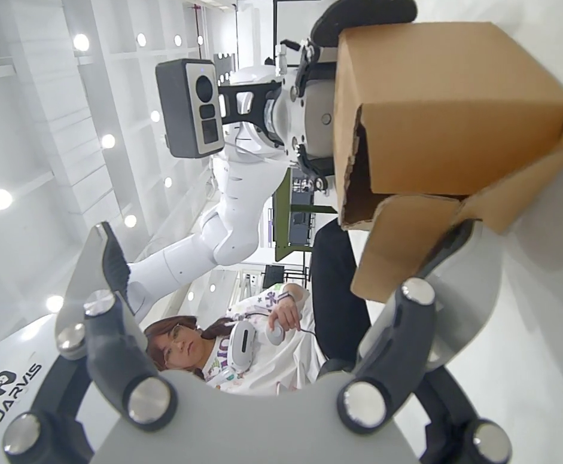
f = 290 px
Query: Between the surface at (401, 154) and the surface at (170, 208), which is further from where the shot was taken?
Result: The surface at (170, 208).
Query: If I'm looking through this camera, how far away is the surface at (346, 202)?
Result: 0.136 meters.
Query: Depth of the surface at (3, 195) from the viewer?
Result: 3.556 meters.
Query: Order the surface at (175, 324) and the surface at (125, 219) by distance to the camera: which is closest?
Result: The surface at (175, 324).
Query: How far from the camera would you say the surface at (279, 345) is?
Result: 0.939 meters.
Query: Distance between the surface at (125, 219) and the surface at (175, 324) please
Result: 5.180 meters.
